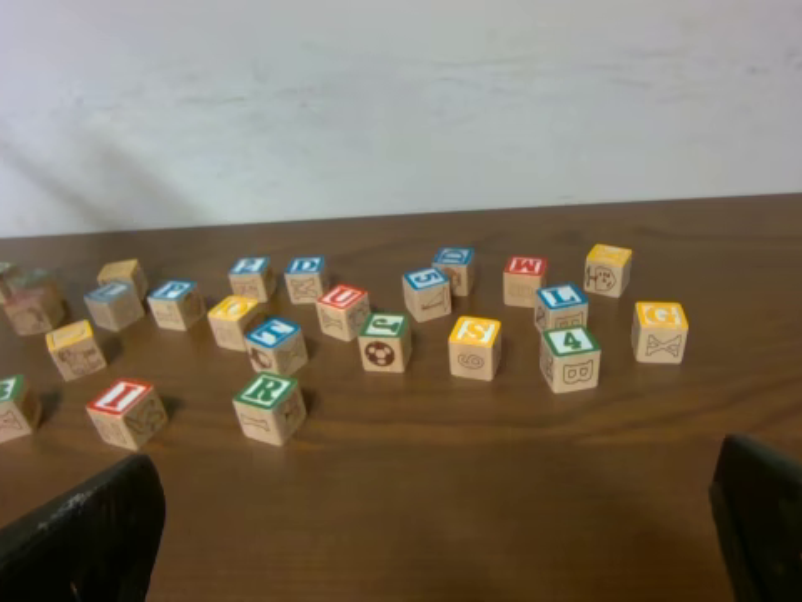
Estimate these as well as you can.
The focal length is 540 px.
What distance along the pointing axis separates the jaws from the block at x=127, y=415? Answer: 19.5 cm
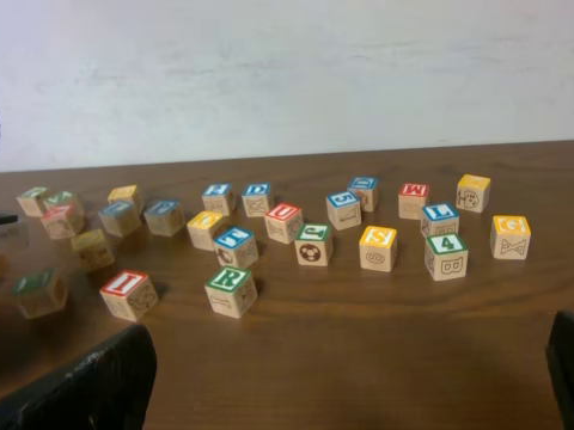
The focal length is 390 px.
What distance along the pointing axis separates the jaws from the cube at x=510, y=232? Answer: 24.6 cm
